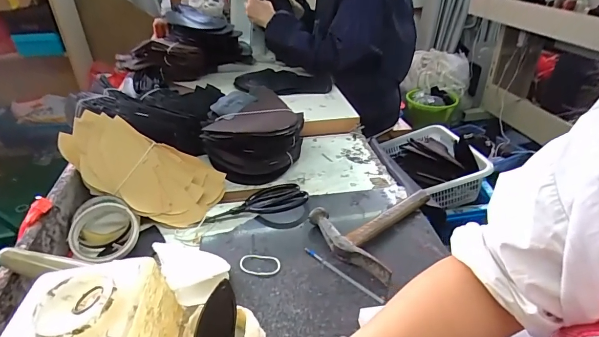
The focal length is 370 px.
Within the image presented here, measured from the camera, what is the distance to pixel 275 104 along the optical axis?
0.730 m

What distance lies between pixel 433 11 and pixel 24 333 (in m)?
2.571

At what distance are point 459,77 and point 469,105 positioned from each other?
178 mm

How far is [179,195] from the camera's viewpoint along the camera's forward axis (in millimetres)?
597

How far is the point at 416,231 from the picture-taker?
54.3cm

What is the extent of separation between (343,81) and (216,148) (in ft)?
1.714

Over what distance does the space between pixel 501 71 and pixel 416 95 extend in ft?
1.651

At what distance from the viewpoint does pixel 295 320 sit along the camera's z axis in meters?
0.427

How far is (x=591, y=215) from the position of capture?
0.754 feet

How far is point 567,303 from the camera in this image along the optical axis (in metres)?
0.269

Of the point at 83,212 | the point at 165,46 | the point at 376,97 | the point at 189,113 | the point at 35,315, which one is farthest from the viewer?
the point at 376,97

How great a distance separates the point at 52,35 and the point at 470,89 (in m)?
2.287

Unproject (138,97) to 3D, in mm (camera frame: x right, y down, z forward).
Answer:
(-327, -146, 749)

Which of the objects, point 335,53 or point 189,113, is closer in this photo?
point 189,113

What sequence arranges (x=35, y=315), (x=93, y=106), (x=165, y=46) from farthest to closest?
(x=165, y=46)
(x=93, y=106)
(x=35, y=315)

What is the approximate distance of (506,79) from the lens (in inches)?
81.29

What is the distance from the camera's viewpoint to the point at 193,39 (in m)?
1.012

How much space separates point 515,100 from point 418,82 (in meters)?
0.512

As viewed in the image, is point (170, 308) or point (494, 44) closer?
point (170, 308)

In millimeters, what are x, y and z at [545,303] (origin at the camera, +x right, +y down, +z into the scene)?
(188, 103, 280)

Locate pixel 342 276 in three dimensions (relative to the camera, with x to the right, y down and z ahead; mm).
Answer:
(56, 140, 478)

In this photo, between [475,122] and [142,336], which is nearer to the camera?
[142,336]

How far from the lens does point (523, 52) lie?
194.8 cm
